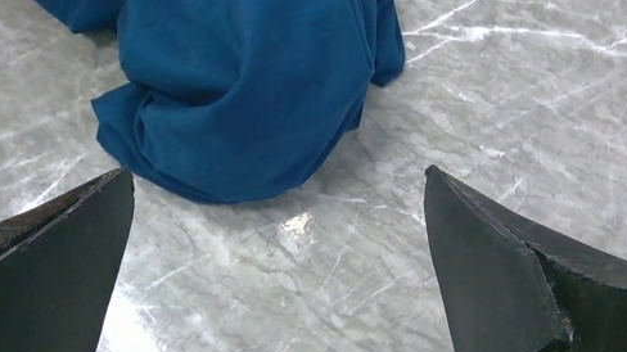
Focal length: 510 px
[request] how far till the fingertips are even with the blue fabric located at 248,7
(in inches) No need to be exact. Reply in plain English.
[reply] In the pointing direction, the distance still to close between the jaws and the blue fabric located at 248,7 is 6 in.
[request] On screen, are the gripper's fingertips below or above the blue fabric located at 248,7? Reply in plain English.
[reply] The gripper's fingertips appear below the blue fabric located at 248,7 in the image.
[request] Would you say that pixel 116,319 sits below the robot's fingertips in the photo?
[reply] Yes.
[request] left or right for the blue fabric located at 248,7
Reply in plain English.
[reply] With respect to the fingers, the blue fabric located at 248,7 is located on the left.
